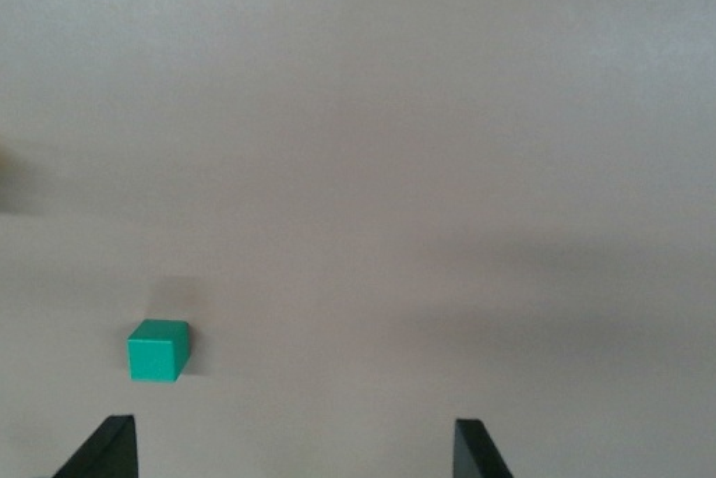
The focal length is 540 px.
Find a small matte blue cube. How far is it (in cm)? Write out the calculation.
Position in the image: (158, 344)
Edges: (129, 350), (189, 350)
Apparent size = 189 - 129 = 60 px
Physical size ≈ 6.4 cm
Depth = focal length · physical size / apparent size = 540 · 6.4 / 60 = 57.6 cm
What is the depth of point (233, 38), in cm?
52.2
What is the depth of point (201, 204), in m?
0.568
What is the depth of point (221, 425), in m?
0.639
